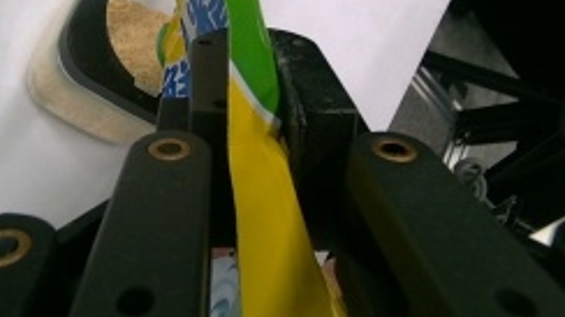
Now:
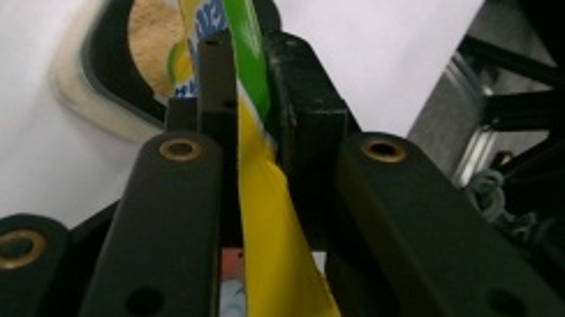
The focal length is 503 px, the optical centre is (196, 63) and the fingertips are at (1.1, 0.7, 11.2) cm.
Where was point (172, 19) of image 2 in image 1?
[146, 21]
